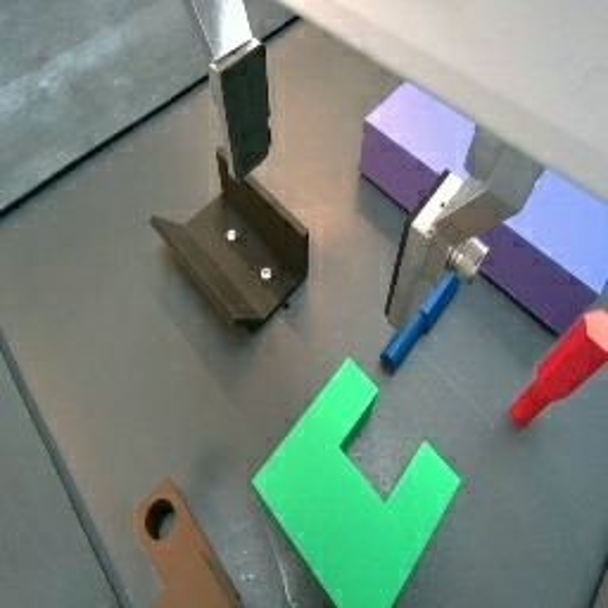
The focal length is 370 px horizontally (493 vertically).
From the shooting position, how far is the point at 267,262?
356mm

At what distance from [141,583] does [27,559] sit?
2.71 inches

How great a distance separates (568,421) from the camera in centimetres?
29.4

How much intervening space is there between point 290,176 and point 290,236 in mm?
106

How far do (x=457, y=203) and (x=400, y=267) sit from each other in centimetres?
2.6

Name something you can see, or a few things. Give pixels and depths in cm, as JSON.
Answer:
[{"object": "fixture", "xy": [238, 257], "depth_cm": 35.8}]

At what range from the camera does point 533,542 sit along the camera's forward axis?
25.7 centimetres

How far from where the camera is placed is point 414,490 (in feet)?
0.80

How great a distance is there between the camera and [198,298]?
34.6cm

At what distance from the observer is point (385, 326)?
332 mm

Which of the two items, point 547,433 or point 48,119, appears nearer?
point 547,433

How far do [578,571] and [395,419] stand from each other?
139 mm

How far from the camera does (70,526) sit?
0.830 feet

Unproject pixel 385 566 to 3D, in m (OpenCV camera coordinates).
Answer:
(0.054, 0.121, 0.226)

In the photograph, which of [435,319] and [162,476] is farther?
[435,319]

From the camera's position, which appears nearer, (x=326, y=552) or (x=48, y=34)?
(x=326, y=552)

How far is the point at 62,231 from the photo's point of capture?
1.252 ft

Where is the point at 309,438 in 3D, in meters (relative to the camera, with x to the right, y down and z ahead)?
(0.009, 0.071, 0.260)
